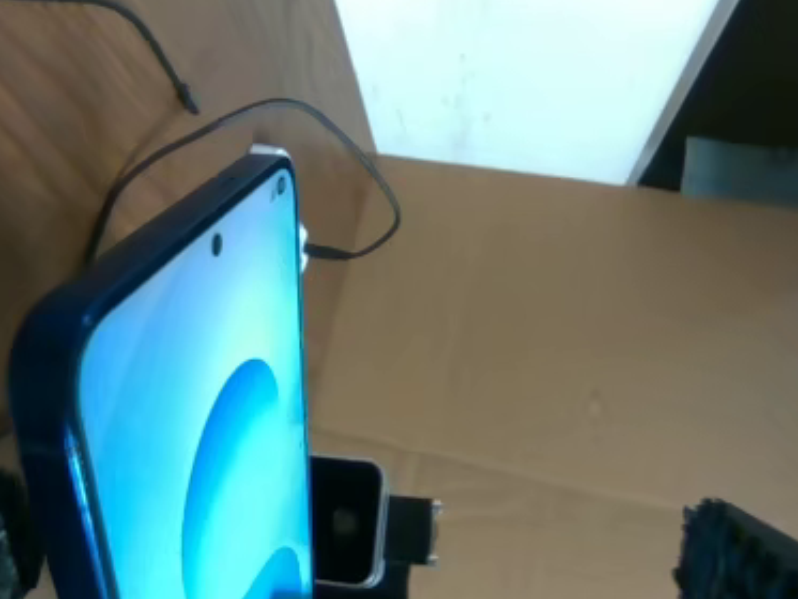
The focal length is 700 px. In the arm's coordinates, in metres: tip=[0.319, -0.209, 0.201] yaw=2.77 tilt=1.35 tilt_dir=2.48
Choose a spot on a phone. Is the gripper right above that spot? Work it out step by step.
Phone: at (157, 398)
Where the gripper would land: (201, 500)
Error right in the image ~ 0.000 m
Error up in the image ~ 0.022 m
Image right, in the arm's axes = (cos(yaw), sin(yaw)) = (cos(2.77), sin(2.77)) = (-0.932, 0.363)
Image up, in the arm's axes = (-sin(yaw), cos(yaw)) = (-0.363, -0.932)
Move = error right * image right + error up * image up = 0.000 * (-0.932, 0.363) + 0.022 * (-0.363, -0.932) = (-0.008, -0.021) m
Target = tip + move = (0.319, -0.209) + (-0.008, -0.021) = (0.311, -0.230) m
Distance to move = sqrt((-0.008)**2 + (-0.021)**2) = 0.022 m
Lined up (within 0.02 m)? 0.022 >= 0.02, so no
